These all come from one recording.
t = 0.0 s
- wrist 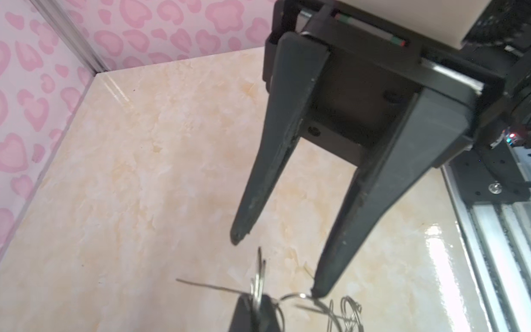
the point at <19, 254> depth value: 18.9 in.
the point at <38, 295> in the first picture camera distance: 17.2 in.
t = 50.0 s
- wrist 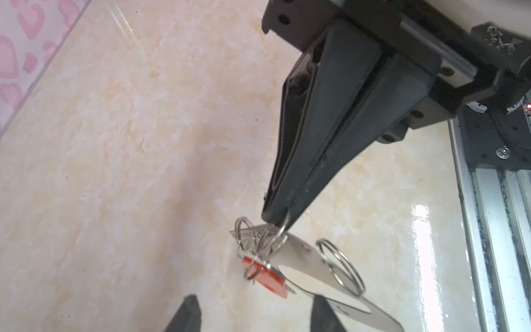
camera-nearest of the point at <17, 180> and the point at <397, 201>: The point at <397, 201>.
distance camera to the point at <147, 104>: 18.5 in.
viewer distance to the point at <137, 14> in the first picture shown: 24.9 in.
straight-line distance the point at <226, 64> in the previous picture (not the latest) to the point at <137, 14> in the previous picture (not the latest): 9.5 in.
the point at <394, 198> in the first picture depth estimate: 4.0 in.
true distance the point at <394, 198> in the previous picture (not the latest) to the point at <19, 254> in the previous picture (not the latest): 24.1 in.
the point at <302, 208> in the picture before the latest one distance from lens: 16.7 in.
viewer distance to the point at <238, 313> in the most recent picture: 12.8 in.
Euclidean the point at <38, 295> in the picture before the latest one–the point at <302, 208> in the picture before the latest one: 16.5 in.
